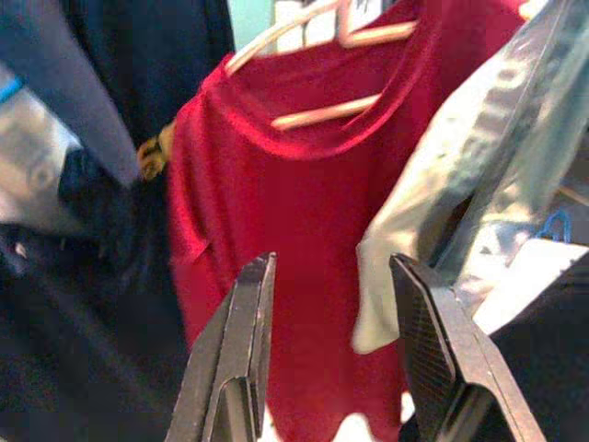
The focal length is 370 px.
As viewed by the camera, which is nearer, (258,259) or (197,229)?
(258,259)

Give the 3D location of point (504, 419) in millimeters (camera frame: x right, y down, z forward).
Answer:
(36, 35, 63)

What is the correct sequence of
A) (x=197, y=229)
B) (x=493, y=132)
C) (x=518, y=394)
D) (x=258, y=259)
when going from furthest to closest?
(x=197, y=229), (x=493, y=132), (x=258, y=259), (x=518, y=394)

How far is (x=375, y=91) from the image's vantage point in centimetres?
29.5

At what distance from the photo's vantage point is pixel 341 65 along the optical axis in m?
0.282

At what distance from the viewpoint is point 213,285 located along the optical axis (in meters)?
0.337

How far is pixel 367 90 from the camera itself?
0.294 metres

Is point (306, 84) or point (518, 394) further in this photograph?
point (306, 84)

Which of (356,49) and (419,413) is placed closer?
(419,413)

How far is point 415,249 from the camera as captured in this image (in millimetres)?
259

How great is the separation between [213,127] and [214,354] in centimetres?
23.2

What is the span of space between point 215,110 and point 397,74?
141 mm

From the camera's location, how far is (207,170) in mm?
292

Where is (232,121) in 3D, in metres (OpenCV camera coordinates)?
(-0.046, -0.070, 0.279)

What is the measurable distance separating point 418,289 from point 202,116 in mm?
227

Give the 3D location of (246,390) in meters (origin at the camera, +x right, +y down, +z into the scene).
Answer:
(-0.009, 0.033, 0.070)

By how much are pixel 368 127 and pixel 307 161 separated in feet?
0.183

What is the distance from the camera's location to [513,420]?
0.061 m

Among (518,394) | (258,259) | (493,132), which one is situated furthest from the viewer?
(493,132)

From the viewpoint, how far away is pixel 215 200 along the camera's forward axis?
1.003ft

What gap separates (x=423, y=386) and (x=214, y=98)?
24.0cm

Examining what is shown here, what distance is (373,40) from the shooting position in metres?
0.275

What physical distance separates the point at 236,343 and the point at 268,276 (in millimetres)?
24
